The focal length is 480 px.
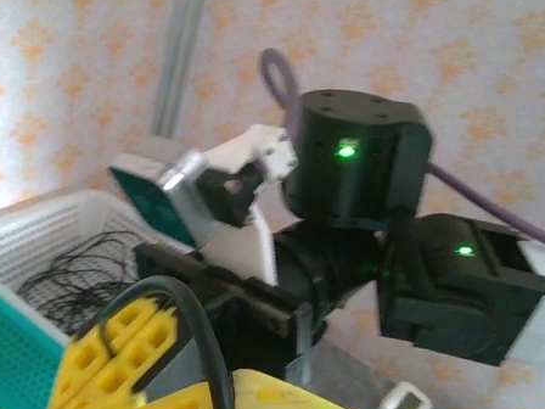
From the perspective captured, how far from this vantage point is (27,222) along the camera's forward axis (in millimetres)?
664

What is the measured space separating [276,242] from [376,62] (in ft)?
1.659

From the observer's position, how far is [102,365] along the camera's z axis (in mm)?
187

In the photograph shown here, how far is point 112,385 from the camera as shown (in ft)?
0.603

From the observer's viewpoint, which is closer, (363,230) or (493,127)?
(363,230)

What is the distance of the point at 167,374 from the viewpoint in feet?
0.588

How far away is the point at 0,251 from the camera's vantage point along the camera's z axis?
635 mm

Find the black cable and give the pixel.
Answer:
[197, 320]

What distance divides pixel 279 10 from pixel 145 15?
0.667ft

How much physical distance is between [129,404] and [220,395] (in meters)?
0.112

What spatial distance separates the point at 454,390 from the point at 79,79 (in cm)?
75.5

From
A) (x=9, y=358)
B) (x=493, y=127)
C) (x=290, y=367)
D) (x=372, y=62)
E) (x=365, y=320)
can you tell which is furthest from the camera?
(x=365, y=320)

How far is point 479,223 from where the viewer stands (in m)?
0.299

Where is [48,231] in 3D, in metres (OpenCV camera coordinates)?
(-0.345, 0.042, 0.705)

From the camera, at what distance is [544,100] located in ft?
2.022

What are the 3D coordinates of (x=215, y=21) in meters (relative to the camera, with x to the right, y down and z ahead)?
(-0.093, -0.297, 0.781)

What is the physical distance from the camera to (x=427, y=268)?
26.1 centimetres

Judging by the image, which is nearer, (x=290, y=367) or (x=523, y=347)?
(x=290, y=367)
